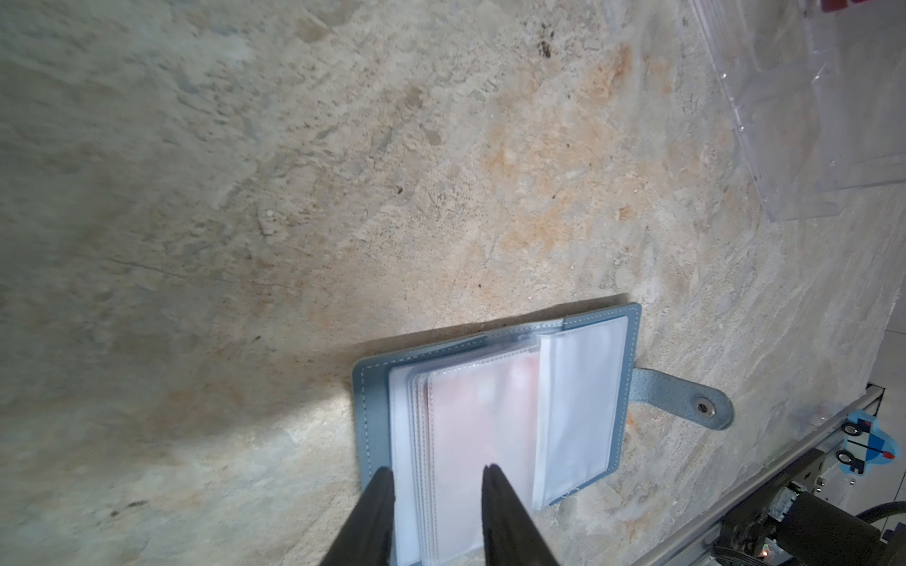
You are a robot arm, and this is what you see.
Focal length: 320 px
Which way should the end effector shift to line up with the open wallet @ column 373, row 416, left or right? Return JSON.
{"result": "left"}
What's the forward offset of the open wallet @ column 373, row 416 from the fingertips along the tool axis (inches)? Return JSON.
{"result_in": 1.1}
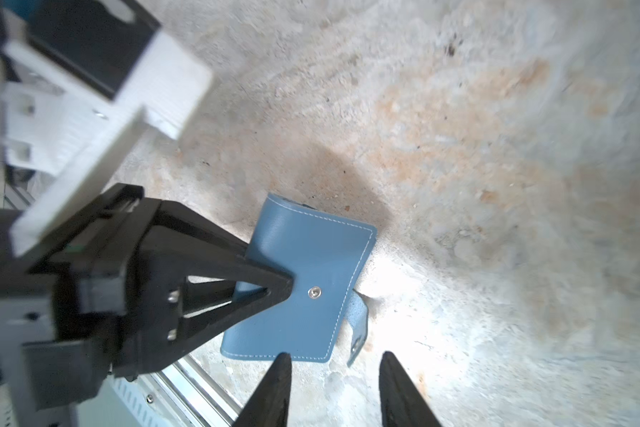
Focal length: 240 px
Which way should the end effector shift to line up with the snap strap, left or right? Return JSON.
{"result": "right"}
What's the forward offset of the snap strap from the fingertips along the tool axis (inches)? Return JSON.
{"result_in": 2.5}
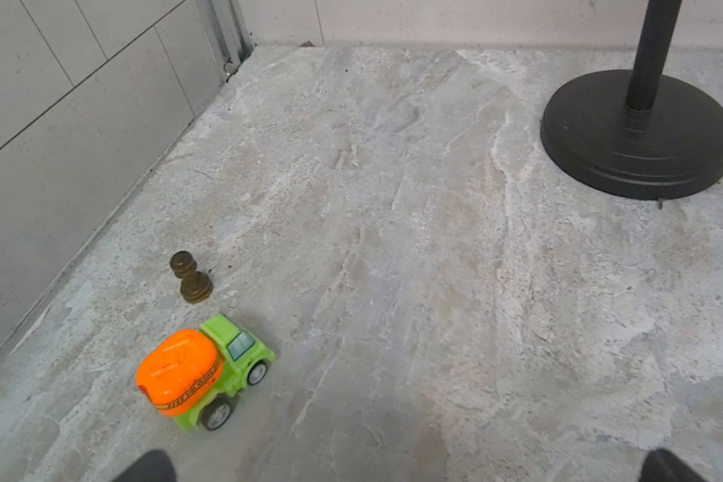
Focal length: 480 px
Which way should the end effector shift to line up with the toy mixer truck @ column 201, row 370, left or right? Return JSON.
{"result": "left"}
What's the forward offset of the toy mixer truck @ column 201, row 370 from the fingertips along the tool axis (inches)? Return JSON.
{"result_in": 3.4}
